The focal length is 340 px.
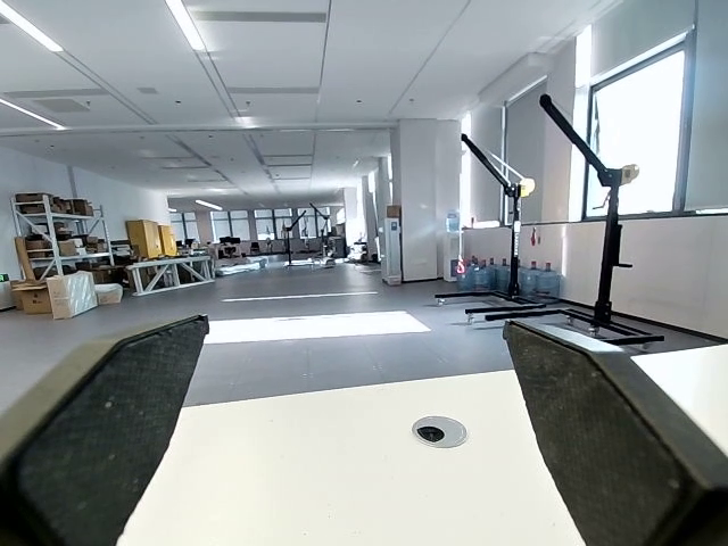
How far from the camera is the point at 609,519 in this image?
5.8 cm

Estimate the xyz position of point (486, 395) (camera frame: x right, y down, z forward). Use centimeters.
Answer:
(16.1, 12.8, 45.3)

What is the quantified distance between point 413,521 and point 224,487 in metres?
0.17

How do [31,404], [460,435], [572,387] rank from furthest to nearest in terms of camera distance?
[460,435] > [572,387] > [31,404]

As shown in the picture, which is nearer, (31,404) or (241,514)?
(31,404)

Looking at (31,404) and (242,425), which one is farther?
(242,425)

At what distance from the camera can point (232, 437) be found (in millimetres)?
390

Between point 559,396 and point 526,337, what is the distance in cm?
1.7

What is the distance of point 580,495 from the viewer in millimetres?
66

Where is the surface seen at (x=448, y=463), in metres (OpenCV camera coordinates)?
(0.080, 0.156, 0.327)

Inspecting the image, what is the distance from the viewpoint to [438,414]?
16.31 inches

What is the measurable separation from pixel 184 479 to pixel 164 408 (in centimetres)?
31.6

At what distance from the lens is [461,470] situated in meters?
0.32

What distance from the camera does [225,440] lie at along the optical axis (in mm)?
386

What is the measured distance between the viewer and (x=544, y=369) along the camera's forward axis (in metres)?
0.08

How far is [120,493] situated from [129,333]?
1.11 inches

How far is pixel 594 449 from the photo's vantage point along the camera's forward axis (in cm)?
6.2
